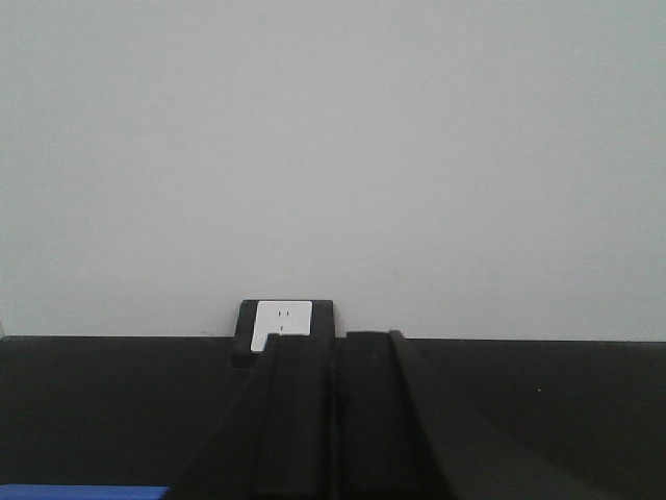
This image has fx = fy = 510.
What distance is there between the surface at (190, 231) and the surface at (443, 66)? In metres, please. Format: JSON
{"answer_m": 0.447}
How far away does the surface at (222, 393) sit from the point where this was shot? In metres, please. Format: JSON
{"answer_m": 0.703}
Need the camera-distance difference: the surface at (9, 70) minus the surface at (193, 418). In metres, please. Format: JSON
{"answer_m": 0.102}
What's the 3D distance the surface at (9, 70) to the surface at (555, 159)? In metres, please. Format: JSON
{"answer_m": 0.797}
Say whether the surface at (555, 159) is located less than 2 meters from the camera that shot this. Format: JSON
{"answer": true}
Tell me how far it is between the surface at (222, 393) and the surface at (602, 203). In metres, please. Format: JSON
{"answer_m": 0.595}
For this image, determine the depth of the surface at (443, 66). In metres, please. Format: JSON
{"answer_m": 0.705}
